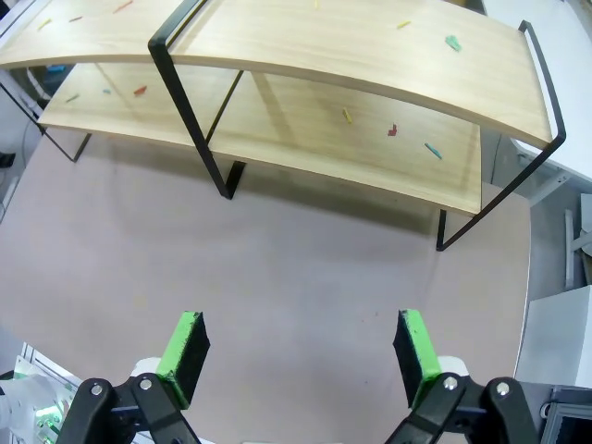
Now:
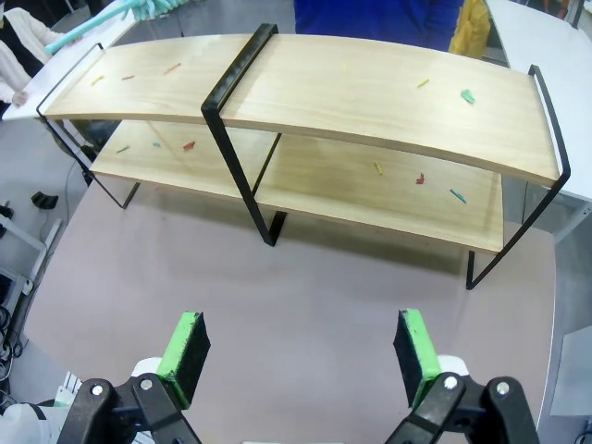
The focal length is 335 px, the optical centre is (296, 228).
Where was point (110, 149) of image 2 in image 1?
[59, 98]
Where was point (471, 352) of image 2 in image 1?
[440, 318]
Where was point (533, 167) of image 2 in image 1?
[524, 126]
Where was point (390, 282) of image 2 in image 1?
[356, 240]
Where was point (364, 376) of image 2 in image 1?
[328, 340]
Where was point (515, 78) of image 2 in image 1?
[504, 31]
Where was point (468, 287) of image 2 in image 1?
[439, 248]
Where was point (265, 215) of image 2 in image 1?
[222, 166]
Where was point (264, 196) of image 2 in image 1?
[219, 144]
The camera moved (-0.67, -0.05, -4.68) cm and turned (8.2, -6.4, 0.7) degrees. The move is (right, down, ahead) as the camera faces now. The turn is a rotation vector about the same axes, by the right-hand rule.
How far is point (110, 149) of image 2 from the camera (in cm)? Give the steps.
Same point in image 1: (59, 98)
Lens distortion: too large to triangulate
Depth by eye ≈ 65.1 cm
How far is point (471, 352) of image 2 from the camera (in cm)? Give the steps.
Same point in image 1: (440, 318)
Lens distortion: too large to triangulate
Depth by eye ≈ 51.3 cm
